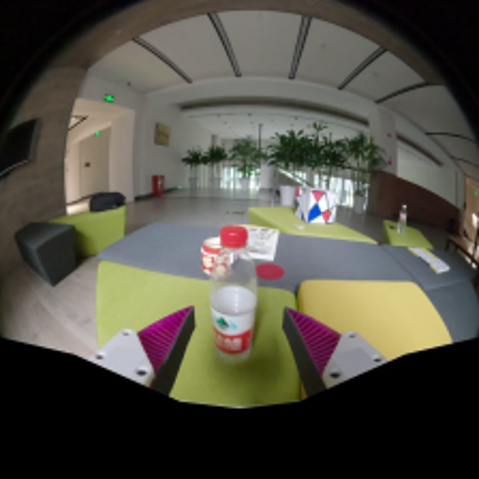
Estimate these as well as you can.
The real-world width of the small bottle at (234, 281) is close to 5.7 centimetres.
